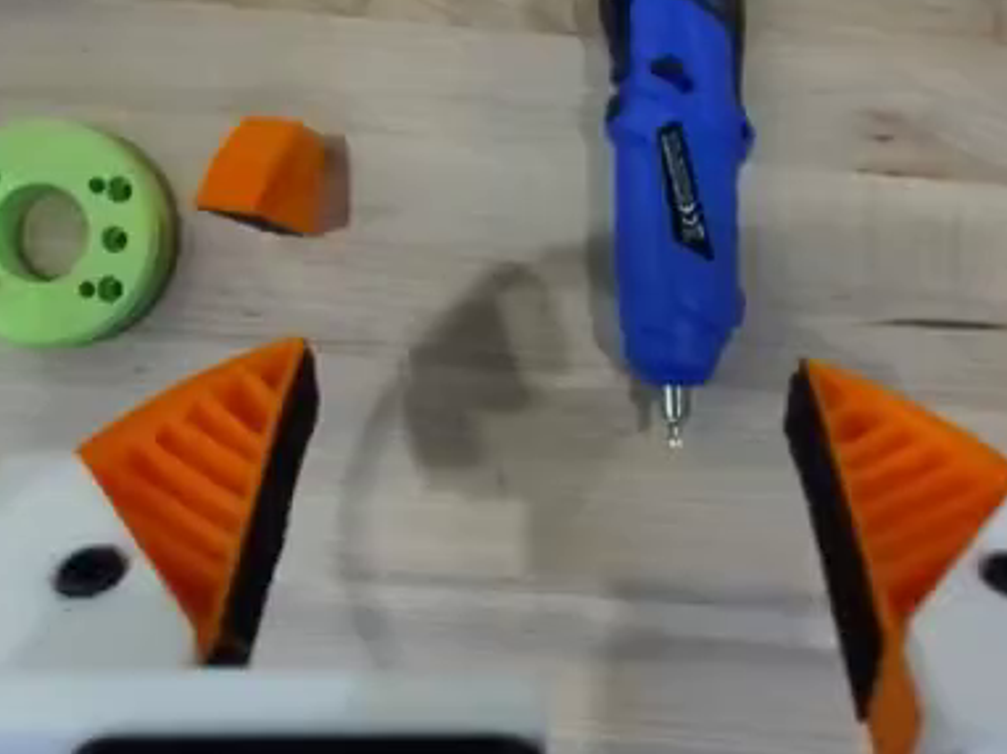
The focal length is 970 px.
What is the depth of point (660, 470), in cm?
38.9
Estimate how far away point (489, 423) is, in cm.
38.9
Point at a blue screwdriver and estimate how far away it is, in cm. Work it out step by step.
Location: (681, 133)
Opposite edges: (616, 152), (750, 143)
Apparent span = √((750 − 616)² + (152 − 143)²) = 134 px
True span ≈ 5.1 cm
Depth = focal length × true span / apparent span = 970 × 5.1 / 134 = 36.9 cm
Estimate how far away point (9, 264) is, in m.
0.37
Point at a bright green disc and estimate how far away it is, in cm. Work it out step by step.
Location: (43, 156)
Opposite edges: (51, 122), (51, 344)
Apparent span = 344 − 122 = 222 px
True span ≈ 8.5 cm
Depth = focal length × true span / apparent span = 970 × 8.5 / 222 = 37.1 cm
